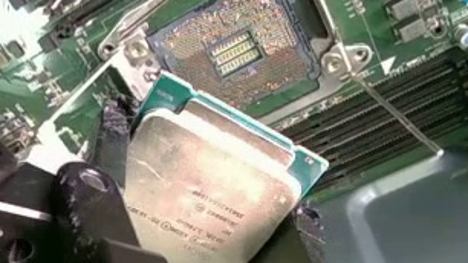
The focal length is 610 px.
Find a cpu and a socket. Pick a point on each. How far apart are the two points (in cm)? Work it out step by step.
Cpu: pixel (207, 204), depth ≈ 14.8 cm
Socket: pixel (230, 49), depth ≈ 25.9 cm
Difference across the image ≈ 7.2 cm
Depth difference = 25.9 - 14.8 = 11.1 cm
Distance = √(difference across the image² + depth difference²) = √(7.2² + 11.1²) = 13.2 cm
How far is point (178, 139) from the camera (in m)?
0.139
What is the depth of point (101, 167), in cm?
12.7
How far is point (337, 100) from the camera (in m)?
0.272
